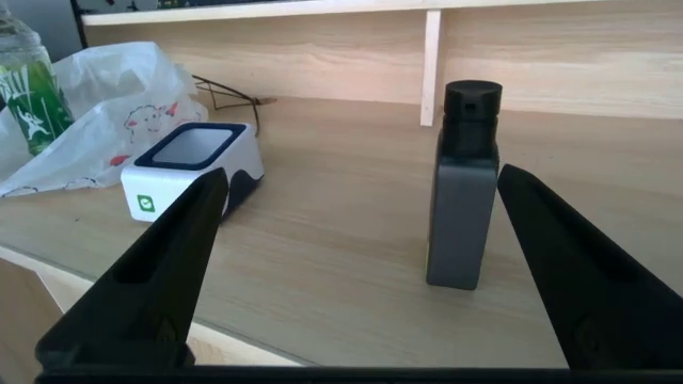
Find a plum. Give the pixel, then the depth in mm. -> I don't see the plum anywhere in the frame.
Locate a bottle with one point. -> 463,192
